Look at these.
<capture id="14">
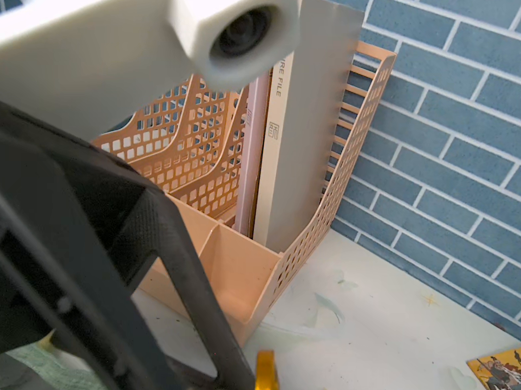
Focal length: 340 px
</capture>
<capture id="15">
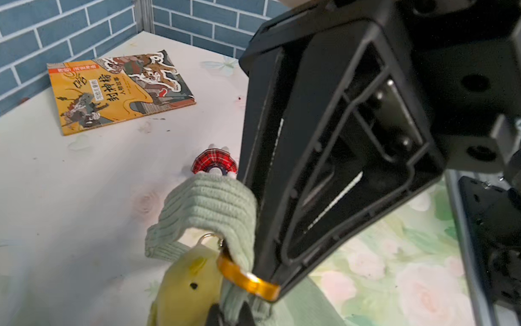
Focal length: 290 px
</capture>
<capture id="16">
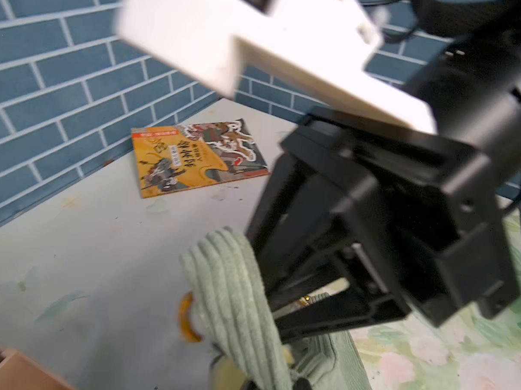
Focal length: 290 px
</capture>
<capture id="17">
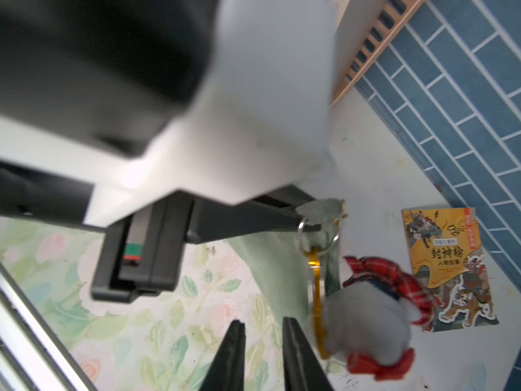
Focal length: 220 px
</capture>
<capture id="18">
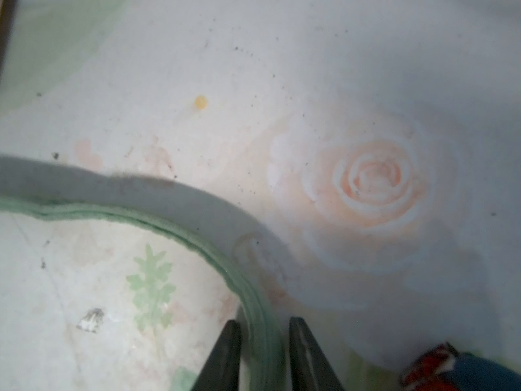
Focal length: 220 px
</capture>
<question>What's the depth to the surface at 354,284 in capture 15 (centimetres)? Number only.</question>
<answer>35.3</answer>
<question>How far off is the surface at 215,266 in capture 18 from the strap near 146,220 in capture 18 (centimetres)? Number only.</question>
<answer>3.8</answer>
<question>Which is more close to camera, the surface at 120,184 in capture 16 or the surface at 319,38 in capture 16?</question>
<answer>surface at 319,38 in capture 16</answer>
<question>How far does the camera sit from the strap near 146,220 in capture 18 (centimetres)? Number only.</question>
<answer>10.1</answer>
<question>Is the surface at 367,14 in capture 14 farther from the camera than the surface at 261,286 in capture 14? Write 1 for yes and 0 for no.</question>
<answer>1</answer>
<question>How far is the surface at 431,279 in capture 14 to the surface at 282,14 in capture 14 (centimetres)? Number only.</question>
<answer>59.6</answer>
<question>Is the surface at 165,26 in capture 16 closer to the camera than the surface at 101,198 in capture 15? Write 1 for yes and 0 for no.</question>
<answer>1</answer>
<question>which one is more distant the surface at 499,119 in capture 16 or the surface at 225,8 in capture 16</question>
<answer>surface at 499,119 in capture 16</answer>
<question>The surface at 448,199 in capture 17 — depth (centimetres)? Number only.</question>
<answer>54.5</answer>
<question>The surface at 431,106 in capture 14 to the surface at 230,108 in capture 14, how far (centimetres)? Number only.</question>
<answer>31.6</answer>
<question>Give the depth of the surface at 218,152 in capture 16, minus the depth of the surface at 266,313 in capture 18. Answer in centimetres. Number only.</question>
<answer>48.4</answer>
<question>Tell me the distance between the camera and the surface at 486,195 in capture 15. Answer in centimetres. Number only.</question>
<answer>48.4</answer>
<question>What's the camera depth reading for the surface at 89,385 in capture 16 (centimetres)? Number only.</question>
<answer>29.0</answer>
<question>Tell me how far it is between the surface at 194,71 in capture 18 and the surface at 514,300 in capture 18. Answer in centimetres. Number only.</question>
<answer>17.5</answer>
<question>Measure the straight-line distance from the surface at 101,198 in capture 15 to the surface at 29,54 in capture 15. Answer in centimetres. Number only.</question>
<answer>32.1</answer>
